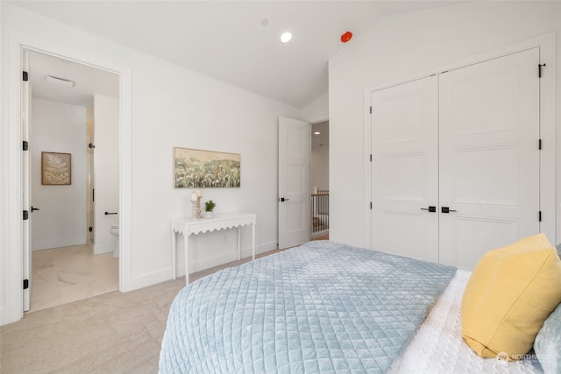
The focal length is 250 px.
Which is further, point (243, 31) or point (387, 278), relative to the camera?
point (243, 31)

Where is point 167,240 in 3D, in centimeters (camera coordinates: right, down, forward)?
(-140, 67, 305)

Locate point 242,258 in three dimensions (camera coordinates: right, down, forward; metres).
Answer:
(-0.60, 1.14, 3.88)

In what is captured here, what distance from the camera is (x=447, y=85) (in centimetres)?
256

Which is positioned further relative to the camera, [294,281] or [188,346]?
[294,281]

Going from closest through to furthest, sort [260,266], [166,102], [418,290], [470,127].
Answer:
[418,290], [260,266], [470,127], [166,102]

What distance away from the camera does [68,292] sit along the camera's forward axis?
8.71 feet

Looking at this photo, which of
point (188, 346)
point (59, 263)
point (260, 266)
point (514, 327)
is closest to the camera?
point (514, 327)

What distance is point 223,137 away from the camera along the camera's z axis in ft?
12.0

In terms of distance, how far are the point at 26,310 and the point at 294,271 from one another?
259 cm

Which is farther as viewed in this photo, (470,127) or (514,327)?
(470,127)

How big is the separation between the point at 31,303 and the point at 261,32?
3.70 m

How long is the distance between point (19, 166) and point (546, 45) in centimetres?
463

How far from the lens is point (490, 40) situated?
234cm

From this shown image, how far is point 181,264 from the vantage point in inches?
126

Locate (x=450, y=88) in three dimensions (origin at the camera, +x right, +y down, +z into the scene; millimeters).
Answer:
(1762, -1029, 2547)

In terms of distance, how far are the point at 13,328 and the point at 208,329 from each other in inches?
86.5

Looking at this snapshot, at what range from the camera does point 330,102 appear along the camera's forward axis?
11.3 ft

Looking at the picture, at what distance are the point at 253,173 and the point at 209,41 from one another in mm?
1948

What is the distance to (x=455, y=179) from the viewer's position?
8.29 feet

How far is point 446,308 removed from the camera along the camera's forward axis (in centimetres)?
110

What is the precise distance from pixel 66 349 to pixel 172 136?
2254 mm

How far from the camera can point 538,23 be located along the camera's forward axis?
2.12 m
